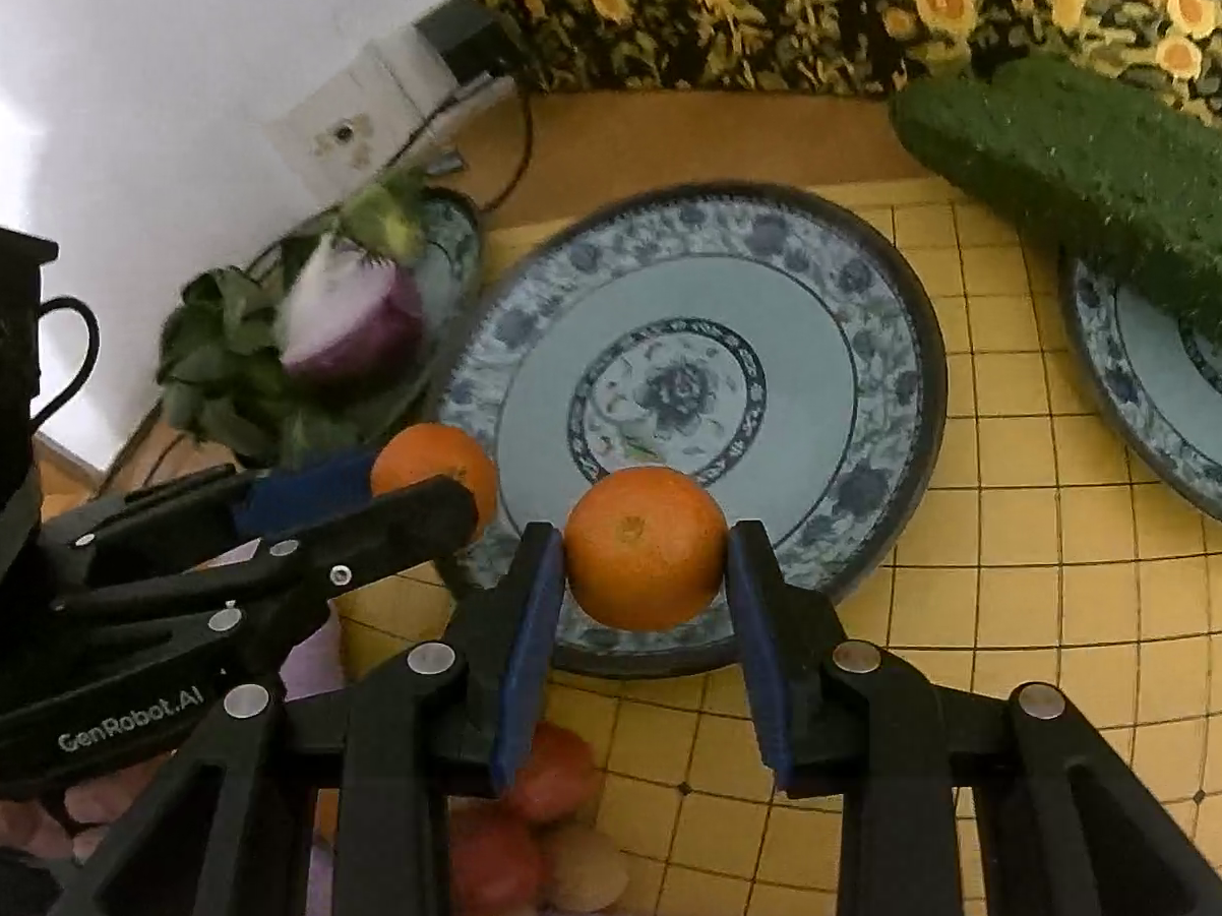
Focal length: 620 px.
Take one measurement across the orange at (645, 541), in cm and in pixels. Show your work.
True size ≈ 3.3 cm
Opposite edges: (645, 467), (645, 630)
Size in pixels = 630 - 467 = 163 px
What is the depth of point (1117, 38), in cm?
16.3
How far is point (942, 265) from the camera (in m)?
0.20
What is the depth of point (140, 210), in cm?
30.7
